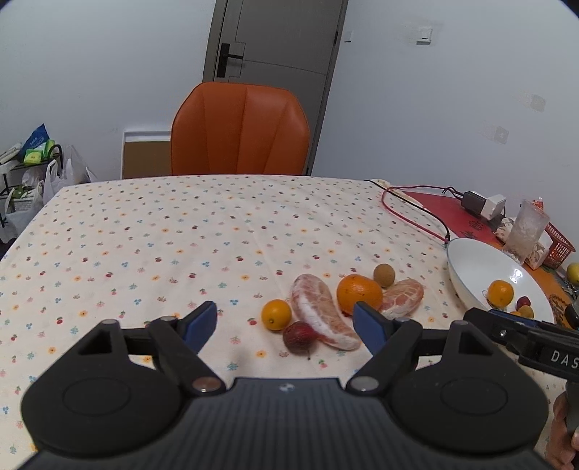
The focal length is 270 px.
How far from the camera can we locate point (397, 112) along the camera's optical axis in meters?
1.169

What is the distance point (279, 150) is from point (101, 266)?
0.790m

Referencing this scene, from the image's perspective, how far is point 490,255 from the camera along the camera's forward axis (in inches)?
13.69

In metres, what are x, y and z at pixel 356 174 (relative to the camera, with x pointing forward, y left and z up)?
(1.557, -0.421, 0.406)

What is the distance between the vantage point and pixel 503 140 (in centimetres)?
67.0

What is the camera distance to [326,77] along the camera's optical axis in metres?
1.679

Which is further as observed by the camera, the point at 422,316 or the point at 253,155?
the point at 253,155

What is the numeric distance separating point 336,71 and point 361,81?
0.349 m

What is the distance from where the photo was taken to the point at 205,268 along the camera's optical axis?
0.269m

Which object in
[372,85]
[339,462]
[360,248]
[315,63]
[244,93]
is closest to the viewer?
[339,462]

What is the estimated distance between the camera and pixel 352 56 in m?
1.422

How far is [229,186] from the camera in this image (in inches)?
17.45

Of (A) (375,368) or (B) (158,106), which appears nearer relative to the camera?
(A) (375,368)

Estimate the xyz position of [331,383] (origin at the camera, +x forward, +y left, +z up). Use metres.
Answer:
(0.060, -0.011, -0.035)

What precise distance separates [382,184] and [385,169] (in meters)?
0.809

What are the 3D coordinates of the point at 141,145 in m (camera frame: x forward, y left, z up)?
(1.440, 0.909, 0.602)

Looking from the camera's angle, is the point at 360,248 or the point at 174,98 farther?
the point at 174,98

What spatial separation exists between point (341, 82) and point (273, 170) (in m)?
1.118

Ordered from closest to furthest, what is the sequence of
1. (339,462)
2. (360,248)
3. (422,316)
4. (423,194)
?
(339,462), (422,316), (360,248), (423,194)

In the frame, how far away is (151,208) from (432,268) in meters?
0.406

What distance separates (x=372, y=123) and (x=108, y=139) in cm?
168.0

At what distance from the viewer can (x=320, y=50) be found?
5.041ft

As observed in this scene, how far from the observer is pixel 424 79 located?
958 mm
